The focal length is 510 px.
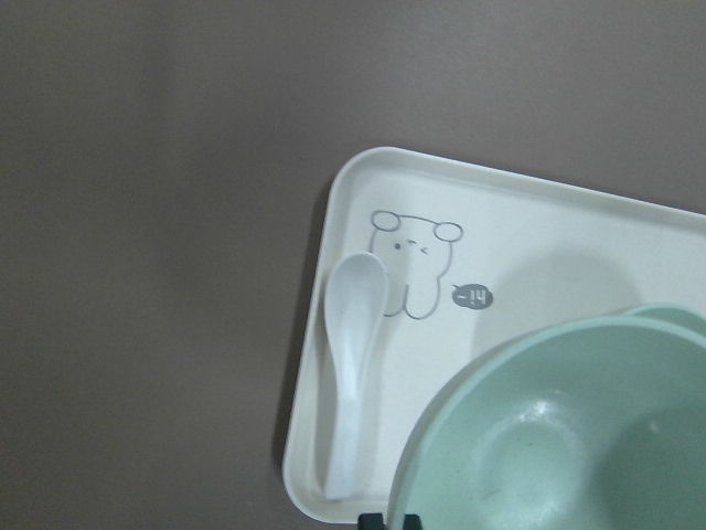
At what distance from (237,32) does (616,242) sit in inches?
10.85

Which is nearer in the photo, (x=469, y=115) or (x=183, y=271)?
(x=183, y=271)

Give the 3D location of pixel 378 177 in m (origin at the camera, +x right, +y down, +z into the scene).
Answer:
(0.015, -0.054, 0.307)

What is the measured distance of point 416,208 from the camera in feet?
1.026

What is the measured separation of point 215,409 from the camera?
0.288 meters

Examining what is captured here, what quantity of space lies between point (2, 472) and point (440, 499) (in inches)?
8.85

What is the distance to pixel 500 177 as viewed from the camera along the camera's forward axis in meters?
0.320

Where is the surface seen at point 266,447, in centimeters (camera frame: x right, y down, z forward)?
(-5.0, 10.3, 29.6)

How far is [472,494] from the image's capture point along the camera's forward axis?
0.654 ft

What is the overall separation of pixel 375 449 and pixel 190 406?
0.112 meters

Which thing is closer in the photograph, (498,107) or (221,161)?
(221,161)

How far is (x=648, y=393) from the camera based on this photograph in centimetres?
19.6

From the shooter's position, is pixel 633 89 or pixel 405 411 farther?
pixel 633 89

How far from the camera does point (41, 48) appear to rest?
10.29 inches

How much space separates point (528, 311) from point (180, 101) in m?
0.246

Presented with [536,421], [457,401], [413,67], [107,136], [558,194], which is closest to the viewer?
[457,401]

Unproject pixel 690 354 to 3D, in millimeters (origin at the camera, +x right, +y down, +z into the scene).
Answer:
(123, 32, 187)

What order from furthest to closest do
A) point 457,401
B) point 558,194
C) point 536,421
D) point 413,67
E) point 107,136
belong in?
point 558,194 → point 413,67 → point 107,136 → point 536,421 → point 457,401

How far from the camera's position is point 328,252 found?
294mm

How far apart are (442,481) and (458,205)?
176mm

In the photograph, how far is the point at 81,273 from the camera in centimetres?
26.9

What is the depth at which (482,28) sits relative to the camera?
1.060 feet

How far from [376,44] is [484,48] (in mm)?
71
